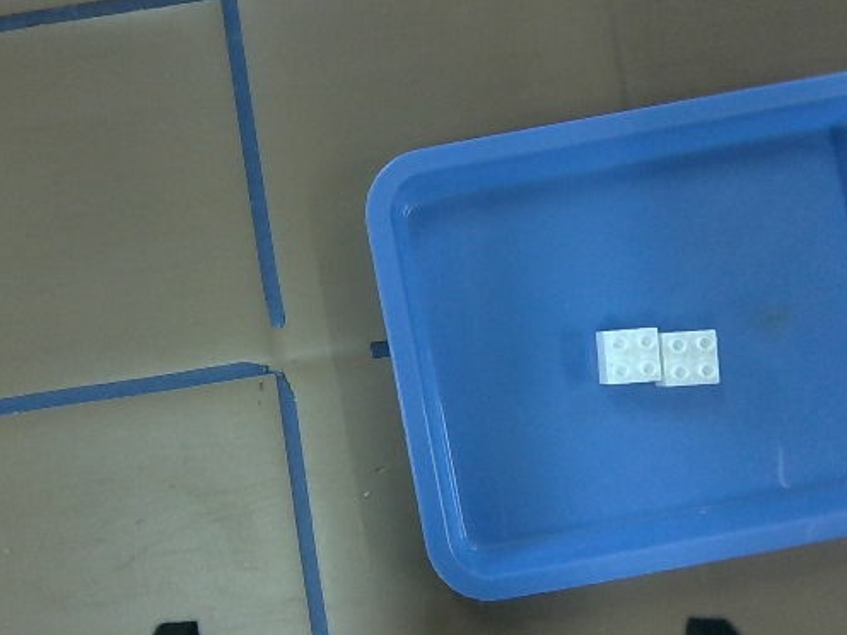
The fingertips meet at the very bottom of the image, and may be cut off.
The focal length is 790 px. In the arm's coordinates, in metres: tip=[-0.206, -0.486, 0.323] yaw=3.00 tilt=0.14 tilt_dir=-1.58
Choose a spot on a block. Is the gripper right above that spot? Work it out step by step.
Block: at (629, 359)
Going straight down, the gripper lands at: (416, 458)
Gap right in the picture ~ 0.127 m
Gap up in the picture ~ 0.057 m
Picture right, in the arm's axes = (cos(yaw), sin(yaw)) = (cos(3.00), sin(3.00)) = (-0.990, 0.141)
Picture up, in the arm's axes = (-sin(yaw), cos(yaw)) = (-0.141, -0.990)
Move = gap right * picture right + gap up * picture up = 0.127 * (-0.990, 0.141) + 0.057 * (-0.141, -0.990) = (-0.134, -0.039) m
Target = tip + move = (-0.206, -0.486) + (-0.134, -0.039) = (-0.340, -0.525) m
Distance to move = sqrt((-0.134)**2 + (-0.039)**2) = 0.140 m
Lined up (within 0.02 m)? 0.140 >= 0.02, so no
